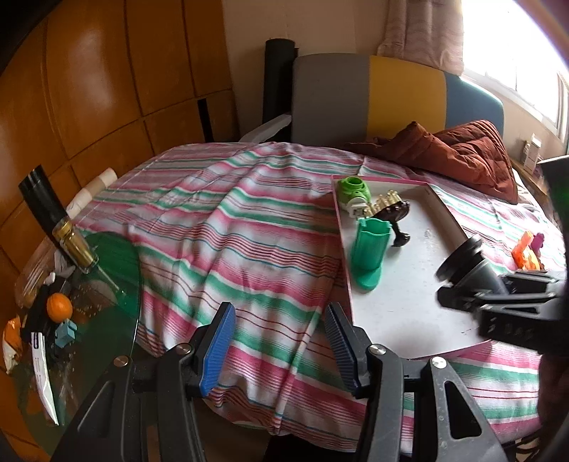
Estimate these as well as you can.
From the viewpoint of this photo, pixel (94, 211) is 43.7cm away.
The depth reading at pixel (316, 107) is 88.0cm.
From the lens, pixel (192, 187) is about 42.7cm away.
